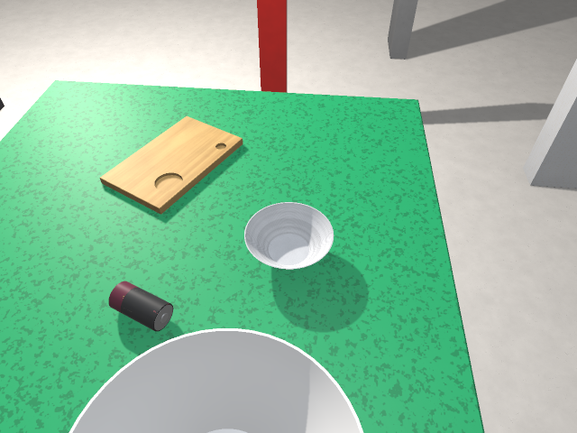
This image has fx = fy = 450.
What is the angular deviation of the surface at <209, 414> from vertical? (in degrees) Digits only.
45
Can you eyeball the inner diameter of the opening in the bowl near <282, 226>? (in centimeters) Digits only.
8
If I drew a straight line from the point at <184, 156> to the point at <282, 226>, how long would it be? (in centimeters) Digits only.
17
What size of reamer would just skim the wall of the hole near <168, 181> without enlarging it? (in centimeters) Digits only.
3
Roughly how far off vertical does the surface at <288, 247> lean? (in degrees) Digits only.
90
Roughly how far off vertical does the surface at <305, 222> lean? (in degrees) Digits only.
43
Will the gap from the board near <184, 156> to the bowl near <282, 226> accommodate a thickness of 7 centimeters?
Yes.
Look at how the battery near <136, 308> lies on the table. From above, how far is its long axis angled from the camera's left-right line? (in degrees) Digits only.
28
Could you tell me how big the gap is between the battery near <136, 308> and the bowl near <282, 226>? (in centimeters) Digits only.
8
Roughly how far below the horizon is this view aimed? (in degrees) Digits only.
46
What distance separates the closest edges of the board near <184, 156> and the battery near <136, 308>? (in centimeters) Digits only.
10
